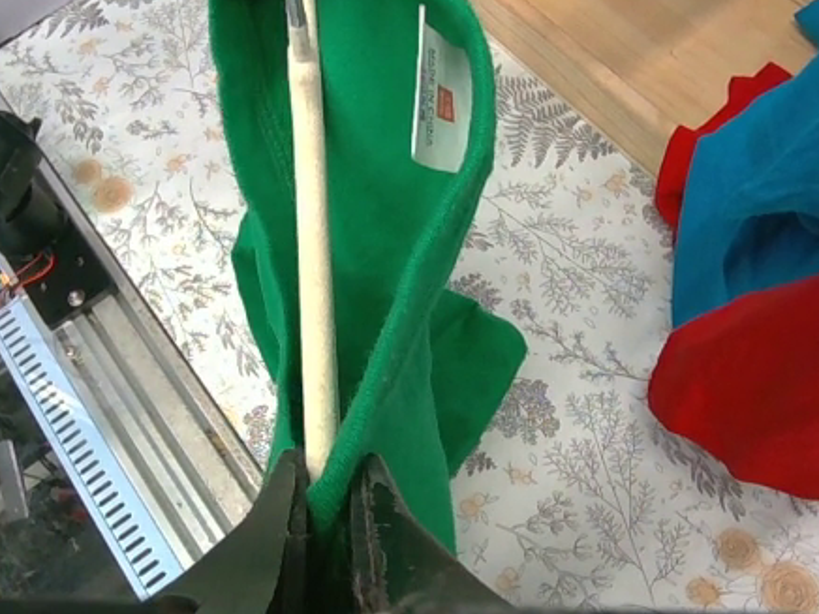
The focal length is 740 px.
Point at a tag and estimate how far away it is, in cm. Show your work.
Position in the image: (444, 68)
Endpoints: (438, 169), (446, 40)
Apparent size = sqrt((446 - 438)**2 + (169 - 40)**2) = 129 px
Physical size ~ 2.7 cm
Depth = focal length * physical size / apparent size = 740 * 2.7 / 129 = 15.5 cm
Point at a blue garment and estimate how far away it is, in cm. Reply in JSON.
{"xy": [814, 173], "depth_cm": 32.6}
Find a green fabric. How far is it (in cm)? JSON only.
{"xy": [406, 214], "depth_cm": 16.9}
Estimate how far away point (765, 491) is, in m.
0.523
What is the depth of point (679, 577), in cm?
51.1
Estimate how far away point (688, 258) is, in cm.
56.1
